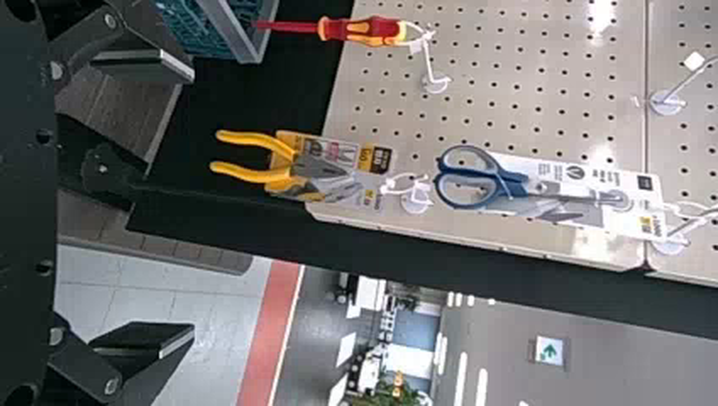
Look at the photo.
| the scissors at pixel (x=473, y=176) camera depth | 0.359 m |
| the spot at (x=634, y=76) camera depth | 0.464 m |
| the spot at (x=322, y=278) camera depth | 4.173 m |
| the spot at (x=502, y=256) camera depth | 0.461 m |
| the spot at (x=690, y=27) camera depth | 0.474 m |
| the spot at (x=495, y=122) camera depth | 0.468 m |
